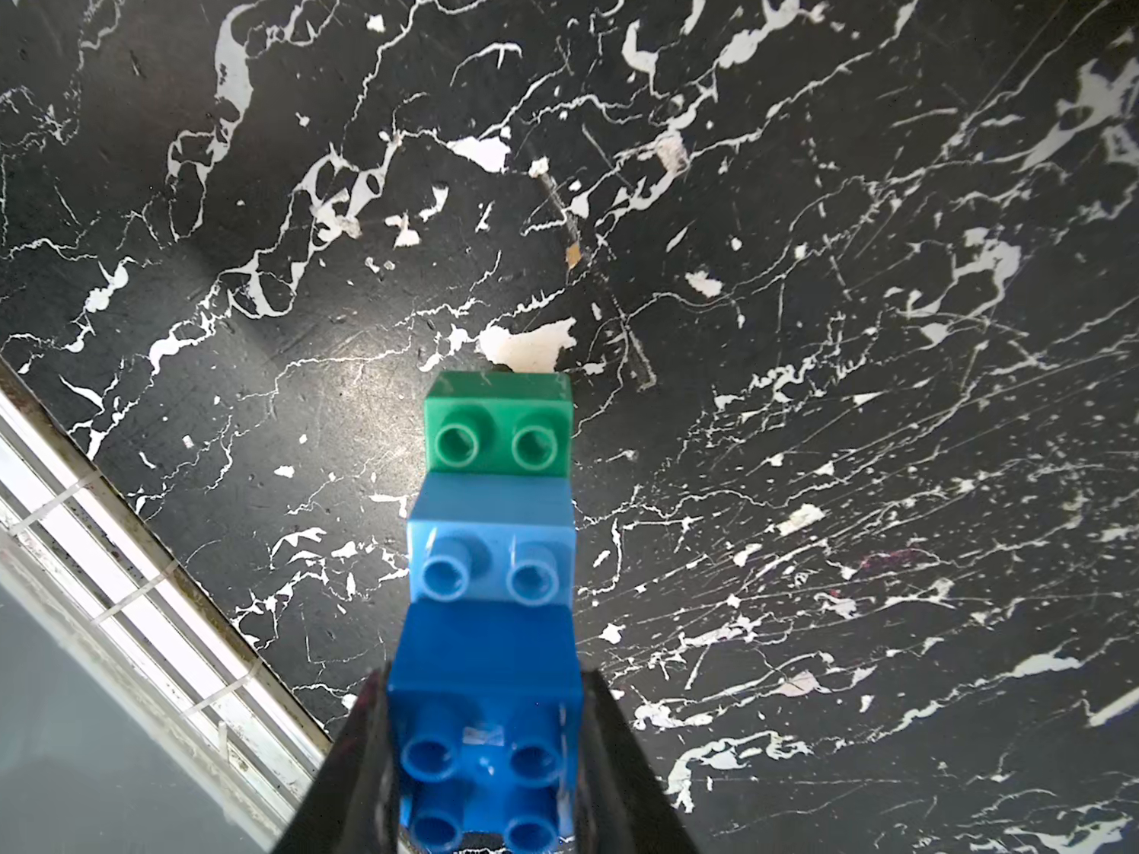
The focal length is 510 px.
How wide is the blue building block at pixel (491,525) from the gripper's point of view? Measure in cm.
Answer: 3.2 centimetres
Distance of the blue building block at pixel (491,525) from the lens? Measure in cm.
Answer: 9.7 centimetres
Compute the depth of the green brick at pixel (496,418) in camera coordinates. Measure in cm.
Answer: 11.3 centimetres
